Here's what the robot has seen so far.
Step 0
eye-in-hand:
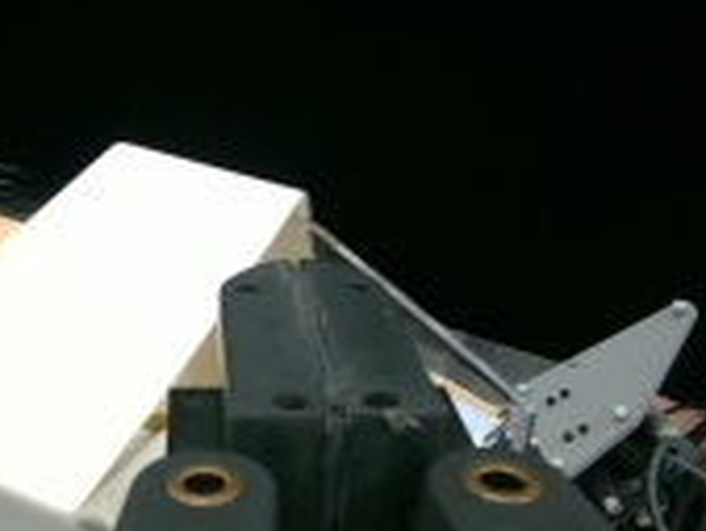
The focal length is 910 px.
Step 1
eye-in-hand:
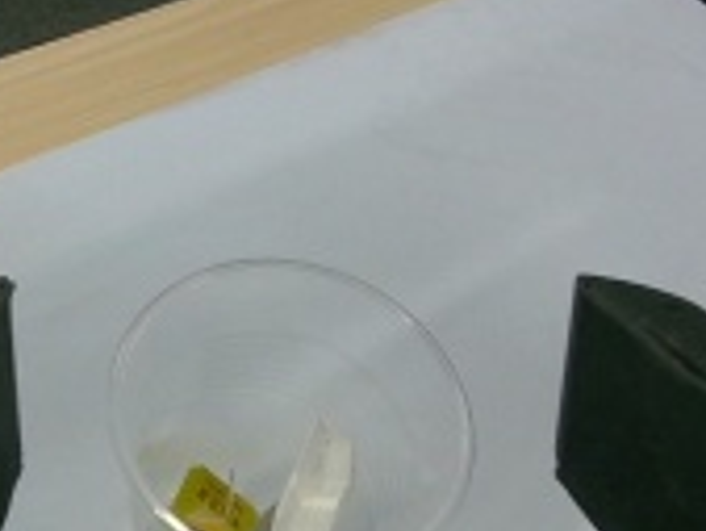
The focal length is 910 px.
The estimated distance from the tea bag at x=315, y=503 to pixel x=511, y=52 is 28.4 cm.
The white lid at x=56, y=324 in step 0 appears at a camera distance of 21.1 cm.
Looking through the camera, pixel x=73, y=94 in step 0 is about 134.4 cm away.
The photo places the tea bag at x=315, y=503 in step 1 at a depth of 20.1 cm.
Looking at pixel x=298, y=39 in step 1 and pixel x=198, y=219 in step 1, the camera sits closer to pixel x=198, y=219 in step 1.
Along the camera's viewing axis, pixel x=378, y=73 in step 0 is 113.1 cm out.
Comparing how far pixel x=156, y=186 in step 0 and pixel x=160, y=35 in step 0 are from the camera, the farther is pixel x=160, y=35 in step 0.
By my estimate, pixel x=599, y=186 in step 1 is 38.4 cm from the camera.
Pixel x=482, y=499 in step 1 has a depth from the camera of 27.9 cm.
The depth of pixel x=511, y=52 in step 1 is 42.9 cm.
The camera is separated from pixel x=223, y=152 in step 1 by 34.1 cm.
